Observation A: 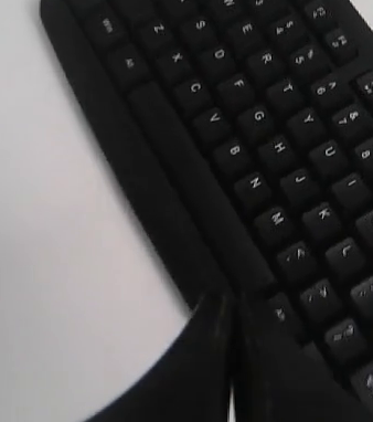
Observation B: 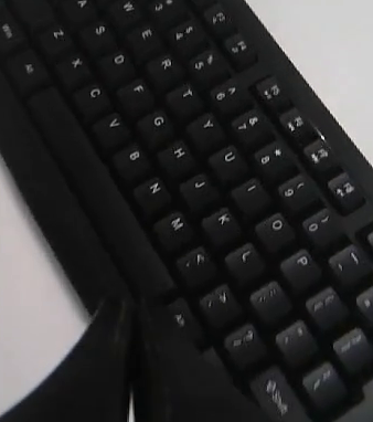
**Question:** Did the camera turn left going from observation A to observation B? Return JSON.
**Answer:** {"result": "no"}

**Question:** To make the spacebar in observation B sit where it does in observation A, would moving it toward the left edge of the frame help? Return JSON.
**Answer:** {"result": "no"}

